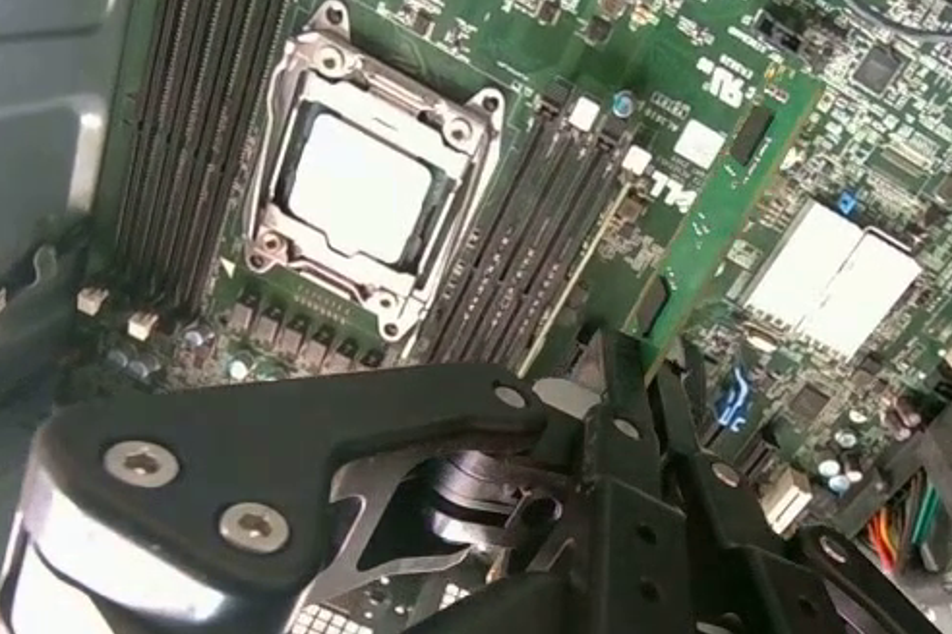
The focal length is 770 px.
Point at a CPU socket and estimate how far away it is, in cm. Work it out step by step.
Location: (374, 169)
Edge pixels: (267, 121), (469, 228)
Size in the image = √((469 − 267)² + (228 − 121)²) = 229 px
Physical size ≈ 7.7 cm
Distance = focal length × physical size / size in the image = 770 × 7.7 / 229 = 25.9 cm
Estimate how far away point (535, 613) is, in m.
0.085
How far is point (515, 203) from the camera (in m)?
0.266
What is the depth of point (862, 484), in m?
0.301
